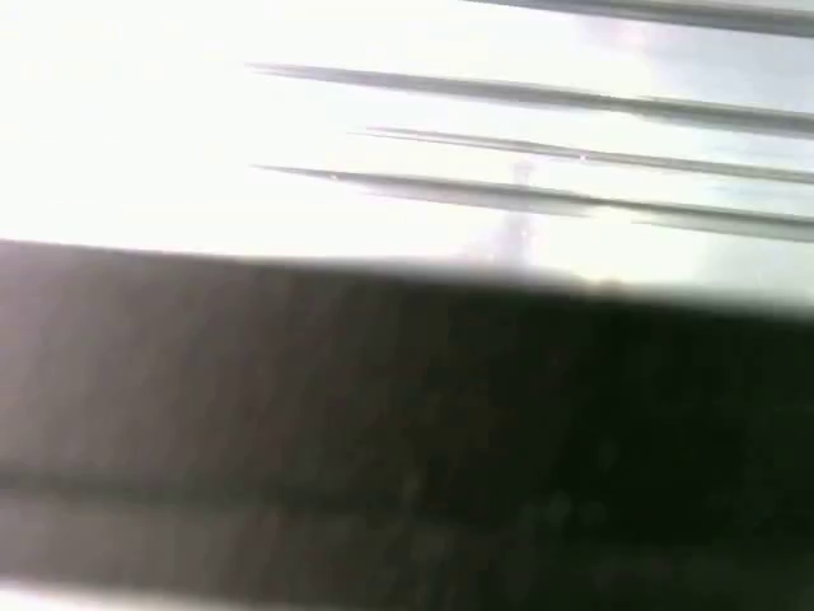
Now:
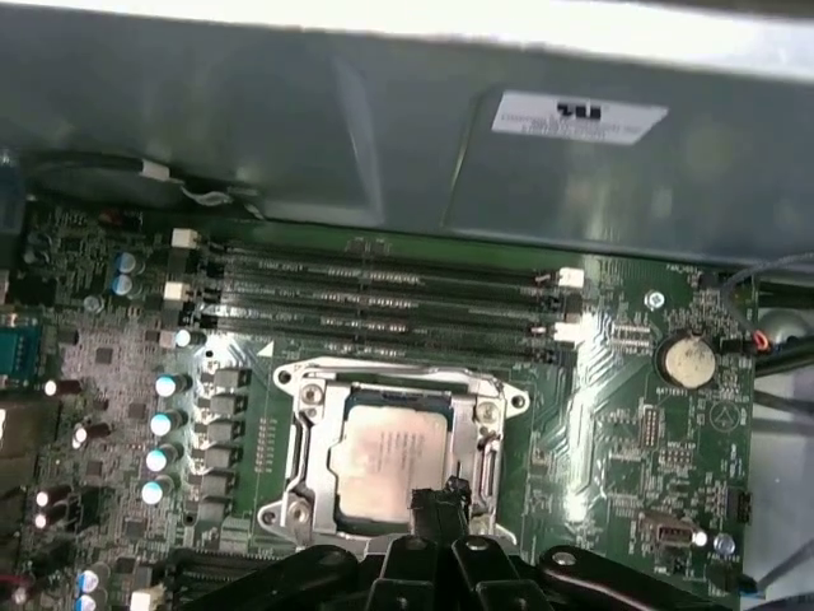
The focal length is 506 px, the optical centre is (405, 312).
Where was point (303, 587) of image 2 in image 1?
on the gripper
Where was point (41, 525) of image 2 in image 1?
out of view
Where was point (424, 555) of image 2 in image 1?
on the gripper
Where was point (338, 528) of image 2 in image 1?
out of view
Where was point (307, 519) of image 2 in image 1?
out of view
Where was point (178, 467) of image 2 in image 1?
out of view
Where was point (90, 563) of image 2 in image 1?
out of view
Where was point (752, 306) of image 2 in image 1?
out of view
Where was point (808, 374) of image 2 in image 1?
out of view
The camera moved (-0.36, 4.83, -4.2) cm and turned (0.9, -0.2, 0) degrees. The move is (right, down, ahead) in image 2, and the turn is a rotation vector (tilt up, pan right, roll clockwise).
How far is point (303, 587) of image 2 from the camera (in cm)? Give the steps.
Same point in image 1: it moves with the camera, so can't triangulate
Depth by eye ≈ 9.6 cm
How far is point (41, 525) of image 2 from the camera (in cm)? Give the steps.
Same point in image 1: out of view, so can't triangulate
Depth by eye ≈ 19.0 cm
